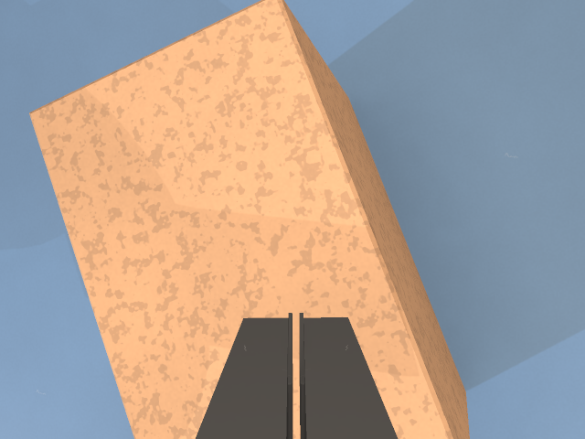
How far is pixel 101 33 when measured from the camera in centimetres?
24.6

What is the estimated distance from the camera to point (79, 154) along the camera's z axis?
0.141 meters

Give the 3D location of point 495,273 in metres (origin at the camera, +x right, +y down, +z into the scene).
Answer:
(0.064, 0.017, 0.207)

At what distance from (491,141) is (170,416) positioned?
0.439 feet

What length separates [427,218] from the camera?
213 mm

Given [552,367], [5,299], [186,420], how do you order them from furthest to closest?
[5,299] > [552,367] > [186,420]

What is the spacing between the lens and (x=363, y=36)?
0.222 meters

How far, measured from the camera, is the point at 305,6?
22.7 centimetres

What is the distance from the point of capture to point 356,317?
0.409ft

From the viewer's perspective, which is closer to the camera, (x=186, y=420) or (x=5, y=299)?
(x=186, y=420)

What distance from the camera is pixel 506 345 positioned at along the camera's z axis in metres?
0.205

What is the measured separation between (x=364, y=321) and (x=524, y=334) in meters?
0.100

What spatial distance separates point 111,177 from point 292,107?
1.62 inches

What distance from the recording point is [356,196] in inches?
4.98

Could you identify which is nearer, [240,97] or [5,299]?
[240,97]

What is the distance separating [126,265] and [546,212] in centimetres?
13.3

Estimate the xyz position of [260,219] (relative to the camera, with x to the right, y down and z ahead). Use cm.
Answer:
(-0.6, 0.0, 13.0)

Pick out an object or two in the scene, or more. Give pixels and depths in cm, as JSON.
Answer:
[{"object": "box", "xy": [238, 223], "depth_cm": 13.2}]
